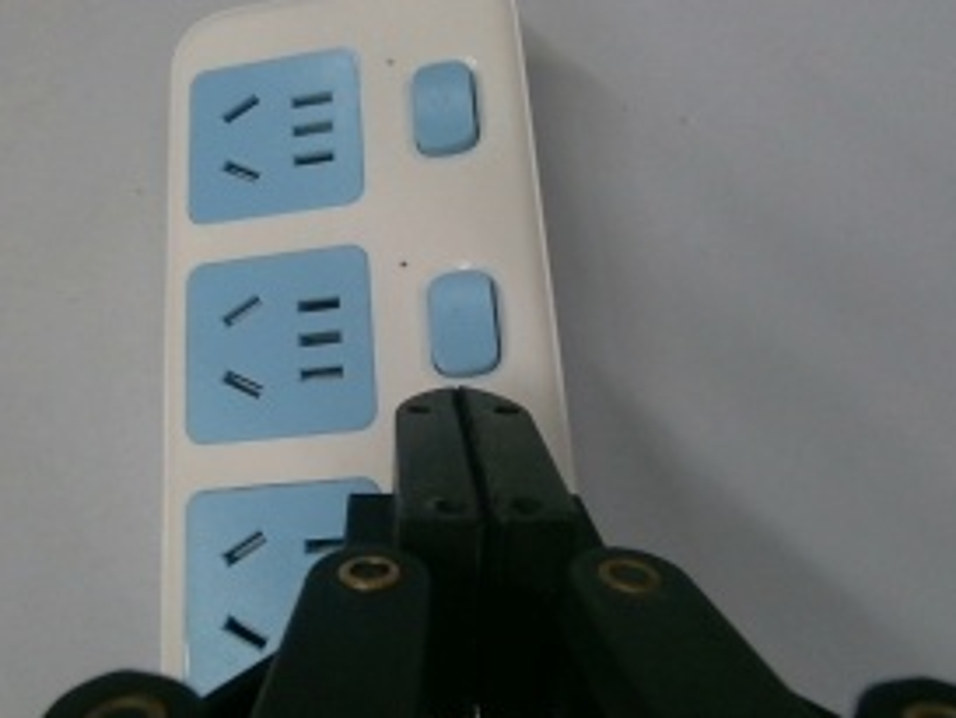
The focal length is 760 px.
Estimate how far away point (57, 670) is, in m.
0.159
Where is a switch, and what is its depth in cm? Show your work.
Pixel: (463, 292)
Edge pixels: (459, 271), (468, 376)
Size in the image = √((468 − 459)² + (376 − 271)²) = 105 px
Actual size ≈ 1.8 cm
Distance = focal length × actual size ÷ size in the image = 760 × 1.8 ÷ 105 = 13.0 cm
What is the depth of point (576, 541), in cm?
7.4
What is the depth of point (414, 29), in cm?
14.5
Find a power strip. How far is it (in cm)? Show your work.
Pixel: (358, 295)
Edge pixels: (170, 349), (550, 306)
Size in the image = √((550 − 170)² + (349 − 306)²) = 382 px
Actual size ≈ 6.8 cm
Distance = focal length × actual size ÷ size in the image = 760 × 6.8 ÷ 382 = 13.5 cm
